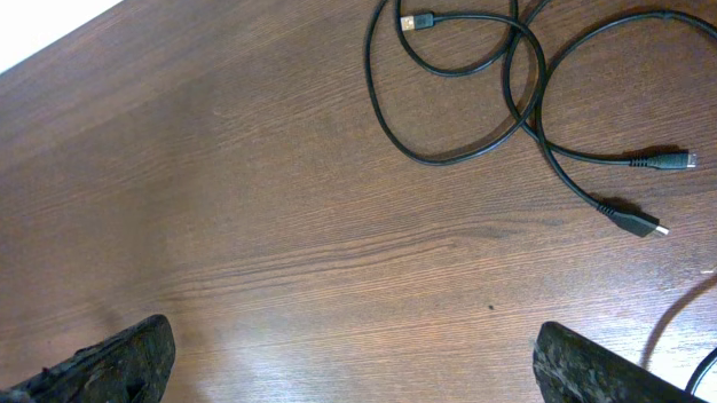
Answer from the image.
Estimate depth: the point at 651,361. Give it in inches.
I'd say 12.5 in.

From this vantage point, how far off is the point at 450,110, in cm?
Roughly 36.8 cm.

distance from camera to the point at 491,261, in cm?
Around 35.8 cm.

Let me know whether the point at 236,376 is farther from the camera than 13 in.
Yes.

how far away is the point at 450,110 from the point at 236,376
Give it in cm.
Straight line: 40.1 cm.

